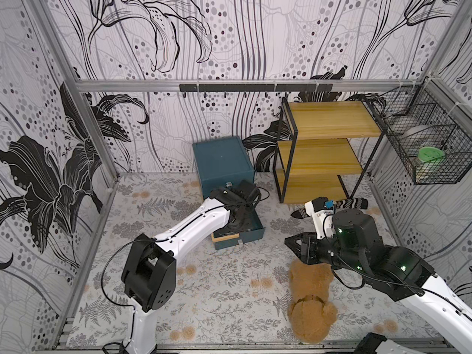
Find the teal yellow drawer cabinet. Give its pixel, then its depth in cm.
(218, 165), 95.7 cm
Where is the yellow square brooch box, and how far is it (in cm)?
(217, 236), 89.7 cm
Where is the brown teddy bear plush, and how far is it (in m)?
(311, 313), 0.756 m
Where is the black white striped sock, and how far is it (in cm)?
(358, 203), 110.3 cm
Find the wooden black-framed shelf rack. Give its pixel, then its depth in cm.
(308, 163), 100.4 cm
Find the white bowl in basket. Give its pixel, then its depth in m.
(424, 135), 0.805 m
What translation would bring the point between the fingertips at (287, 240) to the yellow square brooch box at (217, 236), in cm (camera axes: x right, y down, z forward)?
-18.5, 1.9, 21.3
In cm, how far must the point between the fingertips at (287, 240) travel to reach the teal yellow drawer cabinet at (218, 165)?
39.6
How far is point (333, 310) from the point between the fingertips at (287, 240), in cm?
25.0
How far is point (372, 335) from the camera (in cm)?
68.6
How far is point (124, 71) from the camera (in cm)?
91.5
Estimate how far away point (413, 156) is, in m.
0.85
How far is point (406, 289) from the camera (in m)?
0.44
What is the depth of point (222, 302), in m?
0.88
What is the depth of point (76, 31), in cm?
81.6
